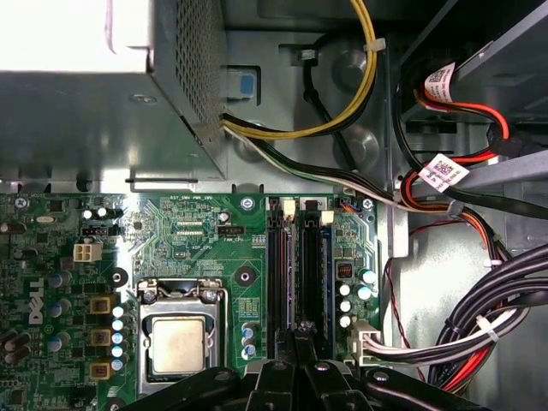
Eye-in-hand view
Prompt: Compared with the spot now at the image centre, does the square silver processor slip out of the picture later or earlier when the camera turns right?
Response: Earlier

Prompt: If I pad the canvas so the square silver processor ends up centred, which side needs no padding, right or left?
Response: Right

